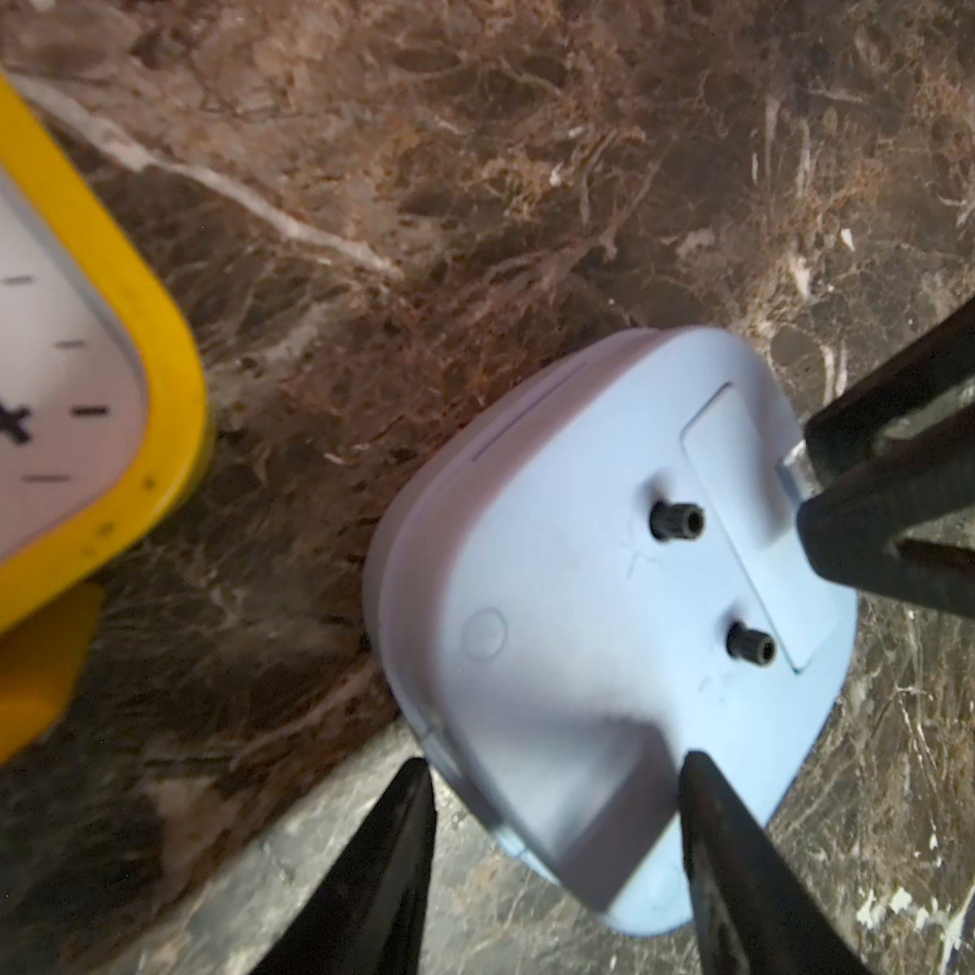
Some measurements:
<question>What left-right shift would put the TCP in line with the alarm at (588,607) in mm? No need to be exact. Reply in plain English.</question>
<answer>Best guess: 6 mm to the right.</answer>
<question>Looking down the gripper's axis, how far ahead of the tips is the alarm at (588,607) in mm? No need to be exact. Reply in plain English.</question>
<answer>6 mm along the approach axis.</answer>
<question>Per the end effector's camera, does it need to go up or down to point at the alarm at (588,607)? Reply in plain English.</question>
<answer>Looks like up.</answer>
